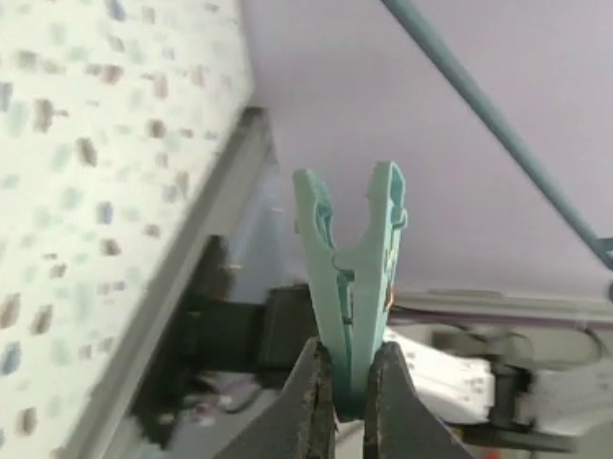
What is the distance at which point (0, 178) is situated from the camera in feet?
1.16

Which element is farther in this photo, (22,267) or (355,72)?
(355,72)

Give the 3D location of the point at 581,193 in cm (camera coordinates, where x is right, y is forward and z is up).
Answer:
(33.3, 73.8, 4.4)

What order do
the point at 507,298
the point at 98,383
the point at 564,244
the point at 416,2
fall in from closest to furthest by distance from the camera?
the point at 98,383, the point at 416,2, the point at 564,244, the point at 507,298

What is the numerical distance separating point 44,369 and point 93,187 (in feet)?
0.39

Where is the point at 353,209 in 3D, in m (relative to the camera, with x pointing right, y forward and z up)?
(0.064, 0.845, 0.026)

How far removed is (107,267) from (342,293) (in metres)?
0.35

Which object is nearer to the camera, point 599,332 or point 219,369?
point 219,369

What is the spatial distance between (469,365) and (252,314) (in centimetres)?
23.0

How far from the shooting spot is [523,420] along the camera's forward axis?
0.65 m

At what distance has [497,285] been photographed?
87.5 centimetres

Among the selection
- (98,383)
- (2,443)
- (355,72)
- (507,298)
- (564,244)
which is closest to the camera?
(2,443)

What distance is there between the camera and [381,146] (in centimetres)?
76.6

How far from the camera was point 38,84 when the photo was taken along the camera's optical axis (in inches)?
14.88

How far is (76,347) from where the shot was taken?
427 millimetres

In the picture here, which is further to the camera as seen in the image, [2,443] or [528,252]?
[528,252]

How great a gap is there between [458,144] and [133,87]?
397 millimetres

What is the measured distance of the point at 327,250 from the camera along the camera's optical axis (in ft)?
0.45

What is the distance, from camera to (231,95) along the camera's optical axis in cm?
67.5

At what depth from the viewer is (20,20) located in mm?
360

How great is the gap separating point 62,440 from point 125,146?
7.87 inches

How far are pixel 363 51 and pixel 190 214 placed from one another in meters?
0.26

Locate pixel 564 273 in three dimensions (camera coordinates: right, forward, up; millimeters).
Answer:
(353, 833, -61)
